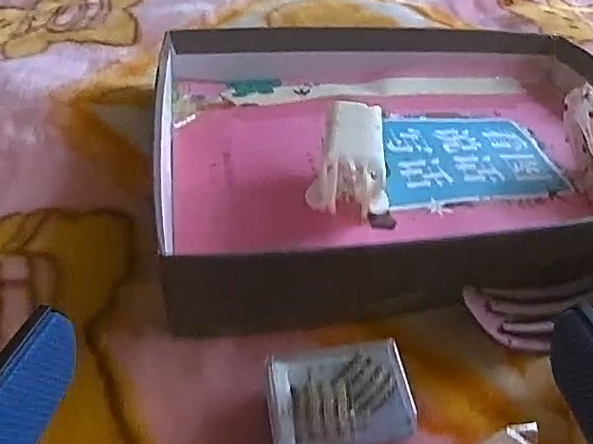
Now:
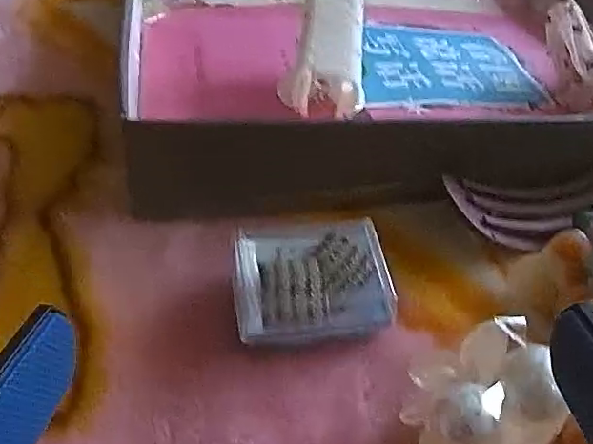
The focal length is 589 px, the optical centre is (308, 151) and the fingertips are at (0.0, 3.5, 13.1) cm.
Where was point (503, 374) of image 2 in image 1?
out of view
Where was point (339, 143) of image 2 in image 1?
[364, 261]
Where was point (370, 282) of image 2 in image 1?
[393, 400]
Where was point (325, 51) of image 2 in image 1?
[349, 160]
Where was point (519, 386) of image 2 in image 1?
out of view
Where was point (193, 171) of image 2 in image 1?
[226, 296]
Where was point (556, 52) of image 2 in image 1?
[573, 138]
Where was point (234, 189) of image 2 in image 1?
[265, 307]
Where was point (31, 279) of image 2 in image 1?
[80, 395]
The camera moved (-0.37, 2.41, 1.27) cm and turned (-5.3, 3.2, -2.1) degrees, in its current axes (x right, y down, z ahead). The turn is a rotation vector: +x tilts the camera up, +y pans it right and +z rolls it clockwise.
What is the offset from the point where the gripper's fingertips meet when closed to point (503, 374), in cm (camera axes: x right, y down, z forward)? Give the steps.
Same point in image 1: out of view, so can't triangulate
Depth by eye ≈ 13.7 cm
Right of the camera ≈ 5.0 cm
Down from the camera ≈ 5.7 cm
Offset = (right, down, depth) − fingertips = (5.0, 5.7, 13.7) − (0.0, 3.5, 13.1) = (5.0, 2.2, 0.6) cm
If I closed now, would that point be between the fingertips? no
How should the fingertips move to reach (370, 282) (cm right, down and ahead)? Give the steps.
Same point in image 1: (393, 400)
Lens distortion: too large to triangulate
Depth by eye ≈ 16.6 cm
Right of the camera = (x − centre x) × depth ÷ focal length = (370 − 308) × 16.6 ÷ 589 = 1.7 cm
Down from the camera = (y − centre y) × depth ÷ focal length = (282 − 151) × 16.6 ÷ 589 = 3.7 cm
Offset = (right, down, depth) − fingertips = (1.7, 3.7, 16.6) − (0.0, 3.5, 13.1) = (1.7, 0.2, 3.5) cm
If I closed now, would that point be between the fingertips? no
